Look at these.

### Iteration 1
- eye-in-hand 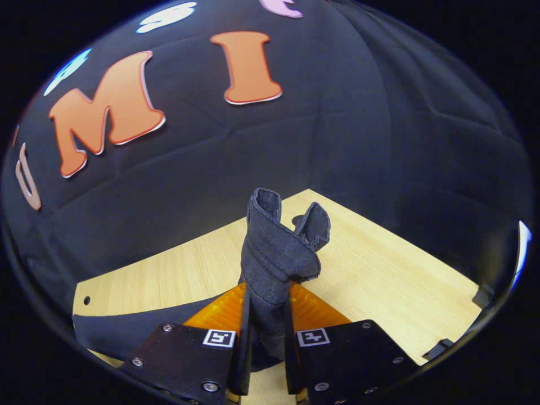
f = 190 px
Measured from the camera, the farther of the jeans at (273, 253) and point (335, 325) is the jeans at (273, 253).
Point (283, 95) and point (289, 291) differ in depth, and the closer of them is point (289, 291).
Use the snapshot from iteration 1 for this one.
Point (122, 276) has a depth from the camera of 15in.

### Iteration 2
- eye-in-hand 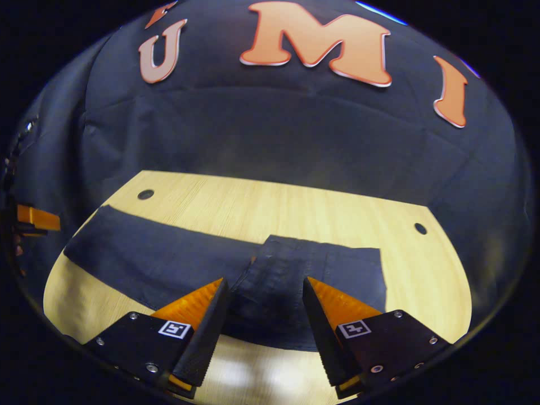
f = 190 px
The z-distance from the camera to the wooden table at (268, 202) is 18in.
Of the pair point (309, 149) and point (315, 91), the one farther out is point (309, 149).

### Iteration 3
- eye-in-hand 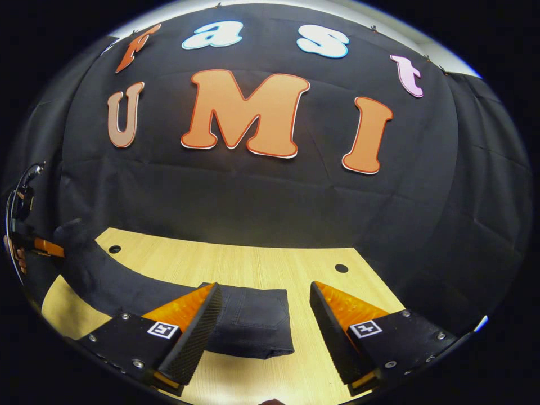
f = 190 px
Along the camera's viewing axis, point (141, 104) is 15in out.

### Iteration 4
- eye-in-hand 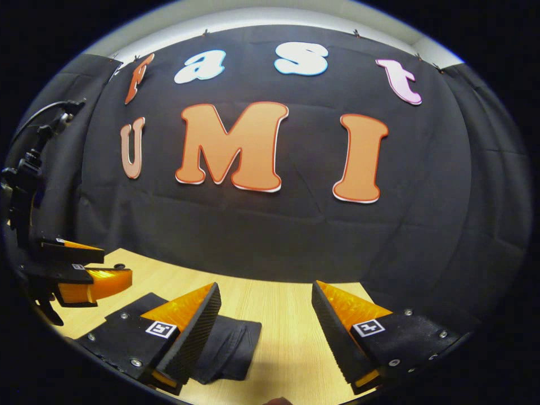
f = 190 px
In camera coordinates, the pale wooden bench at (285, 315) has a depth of 16in.
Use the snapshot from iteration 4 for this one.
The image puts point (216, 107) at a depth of 18in.
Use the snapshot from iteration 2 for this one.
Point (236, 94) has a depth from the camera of 14in.
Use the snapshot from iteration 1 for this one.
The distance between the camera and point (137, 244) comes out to 17in.
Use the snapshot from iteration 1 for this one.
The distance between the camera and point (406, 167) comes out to 21in.
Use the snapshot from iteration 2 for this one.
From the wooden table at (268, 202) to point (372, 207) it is 12in.
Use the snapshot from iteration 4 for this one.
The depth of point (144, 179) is 22in.
